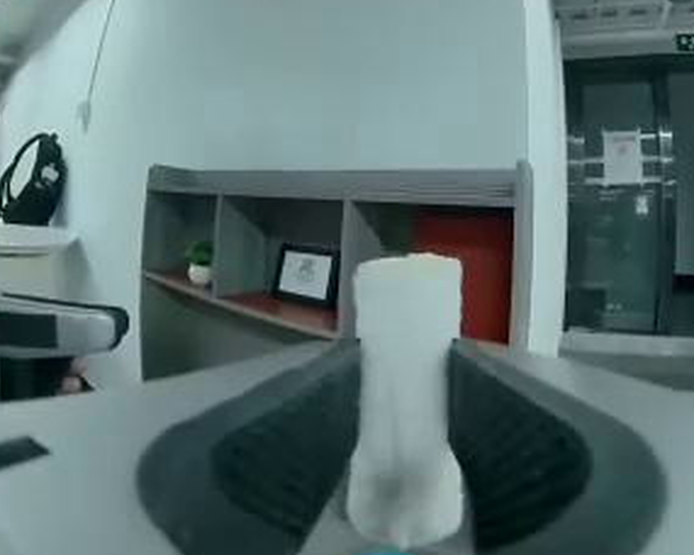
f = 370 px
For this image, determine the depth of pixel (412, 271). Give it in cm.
10.7 cm
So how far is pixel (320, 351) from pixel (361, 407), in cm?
2.2 cm
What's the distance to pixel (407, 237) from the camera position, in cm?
64.5 cm
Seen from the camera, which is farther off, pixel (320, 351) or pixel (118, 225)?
pixel (118, 225)
